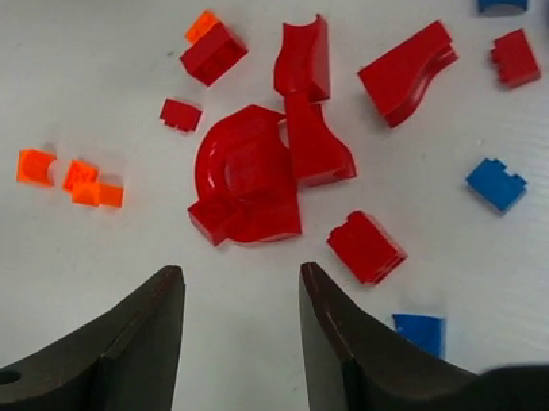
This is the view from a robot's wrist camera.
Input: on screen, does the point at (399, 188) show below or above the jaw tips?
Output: Above.
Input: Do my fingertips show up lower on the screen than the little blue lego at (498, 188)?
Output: Yes.
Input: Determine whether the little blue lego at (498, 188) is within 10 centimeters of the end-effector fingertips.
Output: Yes.
